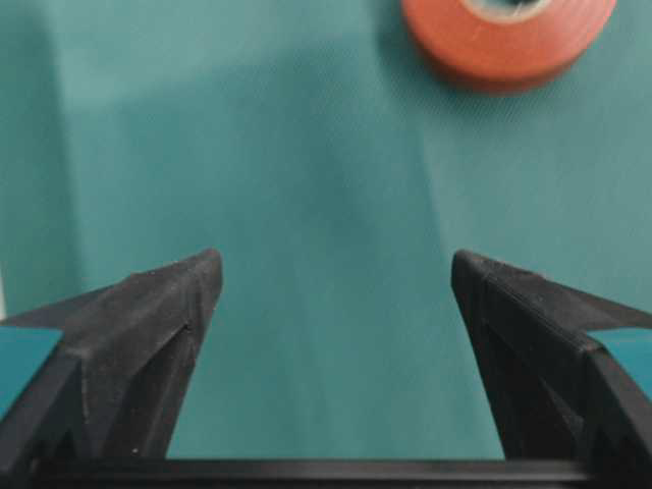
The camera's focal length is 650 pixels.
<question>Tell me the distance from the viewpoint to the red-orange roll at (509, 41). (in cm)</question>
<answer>21.9cm</answer>
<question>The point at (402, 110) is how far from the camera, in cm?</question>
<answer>23.8cm</answer>
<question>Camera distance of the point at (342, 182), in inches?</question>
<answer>9.3in</answer>
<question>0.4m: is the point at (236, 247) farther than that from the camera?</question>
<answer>No</answer>
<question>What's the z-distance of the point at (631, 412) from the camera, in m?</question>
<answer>0.087m</answer>
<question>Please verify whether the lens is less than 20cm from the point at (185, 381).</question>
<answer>Yes</answer>
